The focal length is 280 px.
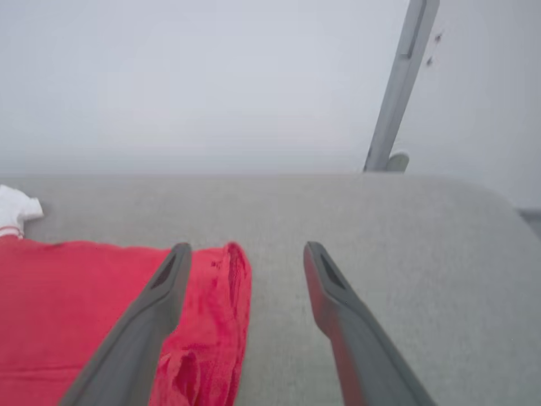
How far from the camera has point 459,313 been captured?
25.8 cm

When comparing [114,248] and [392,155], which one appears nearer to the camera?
[114,248]

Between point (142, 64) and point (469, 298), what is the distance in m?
0.53

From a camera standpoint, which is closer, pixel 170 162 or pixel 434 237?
pixel 434 237

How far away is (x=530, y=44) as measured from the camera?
19.09 inches

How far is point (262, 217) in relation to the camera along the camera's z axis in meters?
0.33

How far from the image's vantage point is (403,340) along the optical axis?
0.24m

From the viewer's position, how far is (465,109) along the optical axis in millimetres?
557

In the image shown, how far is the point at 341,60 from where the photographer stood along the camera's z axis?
17.82 inches

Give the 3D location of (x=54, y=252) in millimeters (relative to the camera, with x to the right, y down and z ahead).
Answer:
(-235, 54, 277)

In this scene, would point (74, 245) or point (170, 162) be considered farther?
point (170, 162)

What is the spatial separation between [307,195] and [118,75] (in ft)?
1.22

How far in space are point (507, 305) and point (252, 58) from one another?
1.443 feet

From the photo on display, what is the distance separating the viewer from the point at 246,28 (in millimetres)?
410

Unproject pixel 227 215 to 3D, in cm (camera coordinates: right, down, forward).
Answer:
(-5.1, 1.5, 33.1)

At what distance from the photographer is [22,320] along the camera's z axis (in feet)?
0.72

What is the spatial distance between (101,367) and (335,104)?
513mm
